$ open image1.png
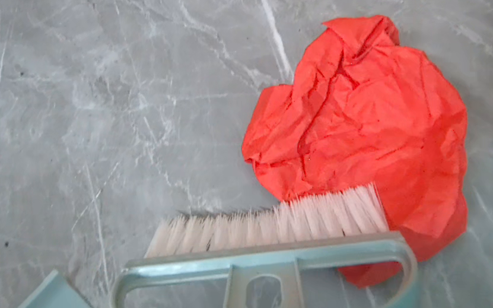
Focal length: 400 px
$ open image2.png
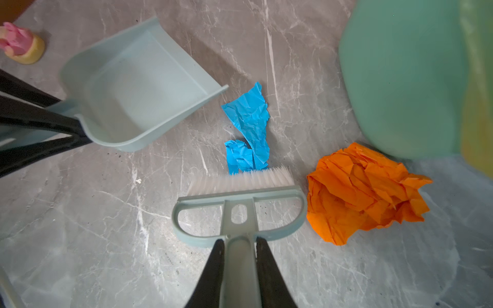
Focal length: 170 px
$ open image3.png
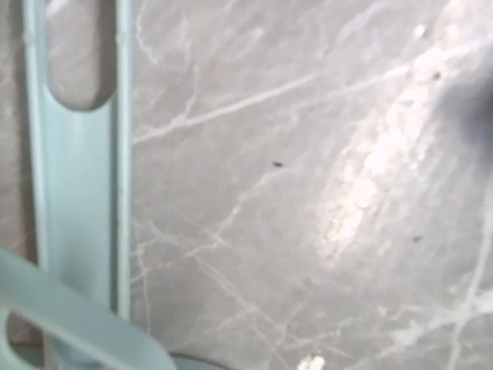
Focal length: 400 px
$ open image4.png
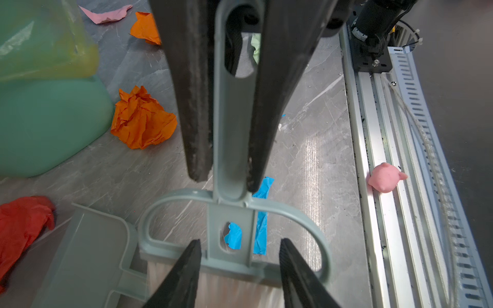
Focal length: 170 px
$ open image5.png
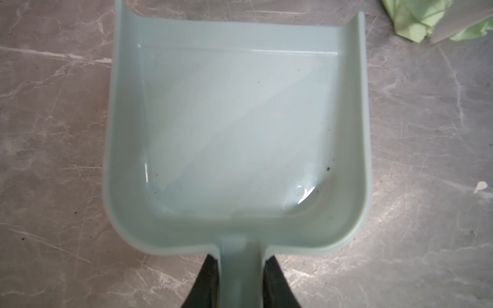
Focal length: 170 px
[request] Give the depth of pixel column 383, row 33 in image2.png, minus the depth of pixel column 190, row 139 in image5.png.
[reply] 1.8 in.
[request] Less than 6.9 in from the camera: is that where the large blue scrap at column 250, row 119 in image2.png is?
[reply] Nope.
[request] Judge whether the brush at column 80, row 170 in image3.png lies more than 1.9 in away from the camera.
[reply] Yep.
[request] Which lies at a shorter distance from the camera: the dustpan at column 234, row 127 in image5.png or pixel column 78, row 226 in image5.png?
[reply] The dustpan at column 234, row 127 in image5.png.
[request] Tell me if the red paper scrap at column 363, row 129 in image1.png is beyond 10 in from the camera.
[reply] Nope.
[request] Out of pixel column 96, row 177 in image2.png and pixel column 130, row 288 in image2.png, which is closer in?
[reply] Pixel column 130, row 288 in image2.png.
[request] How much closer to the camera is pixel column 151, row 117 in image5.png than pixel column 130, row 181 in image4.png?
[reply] 6.8 in.
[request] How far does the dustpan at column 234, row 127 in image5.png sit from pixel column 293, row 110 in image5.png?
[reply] 1.4 in.
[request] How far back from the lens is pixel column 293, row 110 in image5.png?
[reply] 3.9 in.
